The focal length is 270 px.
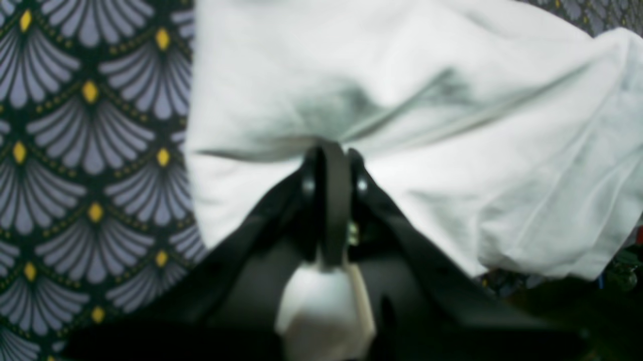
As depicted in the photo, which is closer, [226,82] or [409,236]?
[409,236]

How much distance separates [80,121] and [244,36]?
59mm

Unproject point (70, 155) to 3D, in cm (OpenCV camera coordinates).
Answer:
(-8.0, -0.9, 8.4)

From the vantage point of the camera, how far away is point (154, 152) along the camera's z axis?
0.093 meters

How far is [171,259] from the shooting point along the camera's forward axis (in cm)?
10.4

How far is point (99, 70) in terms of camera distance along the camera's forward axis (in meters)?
0.082

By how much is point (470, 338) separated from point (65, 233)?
0.117 metres

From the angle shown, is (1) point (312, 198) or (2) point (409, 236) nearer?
(2) point (409, 236)

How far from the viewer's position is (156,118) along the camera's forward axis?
91 millimetres

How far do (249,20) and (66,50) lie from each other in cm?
5.5

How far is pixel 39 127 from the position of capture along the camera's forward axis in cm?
7.9

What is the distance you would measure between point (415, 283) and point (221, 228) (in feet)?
0.249

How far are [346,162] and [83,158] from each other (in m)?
0.086

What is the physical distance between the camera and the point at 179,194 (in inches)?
3.92

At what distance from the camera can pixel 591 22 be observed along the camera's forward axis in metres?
0.173

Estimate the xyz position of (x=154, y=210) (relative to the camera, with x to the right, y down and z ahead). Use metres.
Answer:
(-0.062, 0.010, 0.098)

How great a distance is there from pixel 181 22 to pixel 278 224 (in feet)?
0.238

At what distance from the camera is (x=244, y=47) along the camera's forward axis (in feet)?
0.316

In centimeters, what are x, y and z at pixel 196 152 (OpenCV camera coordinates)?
(-4.7, -1.1, 9.9)

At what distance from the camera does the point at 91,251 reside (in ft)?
0.302
